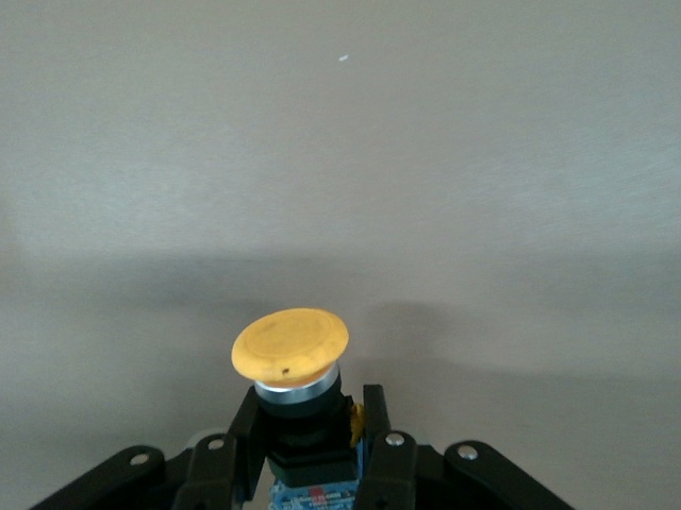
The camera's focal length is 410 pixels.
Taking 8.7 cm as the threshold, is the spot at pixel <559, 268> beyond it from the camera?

Yep

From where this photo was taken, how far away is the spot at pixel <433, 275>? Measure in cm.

20.5

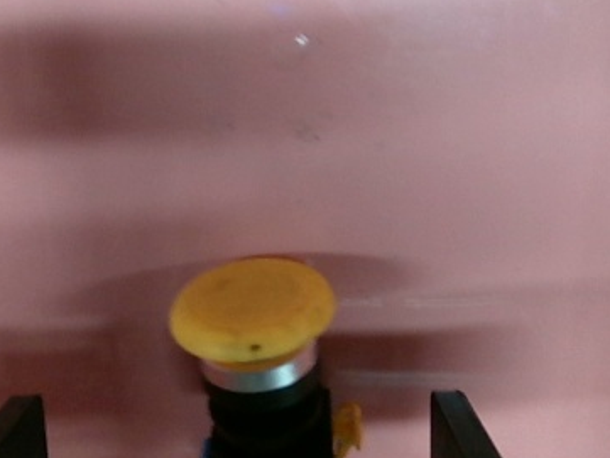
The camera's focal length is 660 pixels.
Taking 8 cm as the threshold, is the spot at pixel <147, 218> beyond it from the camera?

Yep

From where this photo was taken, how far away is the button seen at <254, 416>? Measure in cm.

15.9

